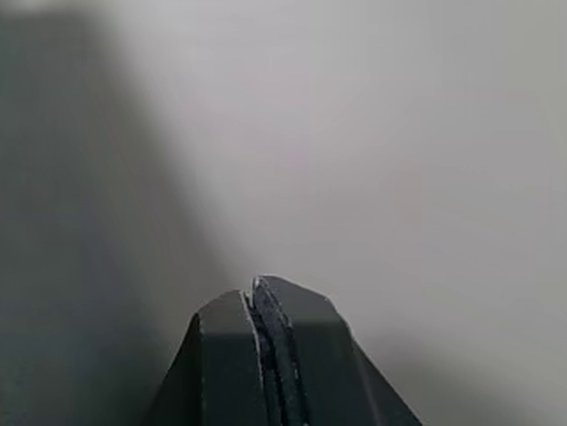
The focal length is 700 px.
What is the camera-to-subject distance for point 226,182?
0.14 m

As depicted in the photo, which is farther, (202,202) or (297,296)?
(202,202)

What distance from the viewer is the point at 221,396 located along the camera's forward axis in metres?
0.07

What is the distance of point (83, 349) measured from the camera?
86mm

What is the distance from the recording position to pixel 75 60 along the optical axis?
0.16 meters

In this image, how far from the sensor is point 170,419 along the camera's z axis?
0.07 meters

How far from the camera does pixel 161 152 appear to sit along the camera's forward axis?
144mm

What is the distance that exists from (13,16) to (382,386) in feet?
0.43

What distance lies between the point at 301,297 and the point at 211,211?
5.6 centimetres

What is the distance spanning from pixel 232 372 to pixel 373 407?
0.01 metres

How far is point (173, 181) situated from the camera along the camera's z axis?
14.0 centimetres

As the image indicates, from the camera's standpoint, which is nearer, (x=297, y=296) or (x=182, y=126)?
(x=297, y=296)

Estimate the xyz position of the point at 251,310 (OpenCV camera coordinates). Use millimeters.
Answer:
(-4, 12, 85)

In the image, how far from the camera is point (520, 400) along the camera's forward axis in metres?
0.12

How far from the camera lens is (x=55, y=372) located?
0.08m

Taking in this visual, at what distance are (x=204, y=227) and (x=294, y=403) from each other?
0.07 metres

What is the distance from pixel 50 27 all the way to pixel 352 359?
0.12 meters

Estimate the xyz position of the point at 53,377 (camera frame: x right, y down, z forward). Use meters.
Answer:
(-0.026, 0.019, 0.077)

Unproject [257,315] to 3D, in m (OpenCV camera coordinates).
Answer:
(-0.003, 0.012, 0.083)
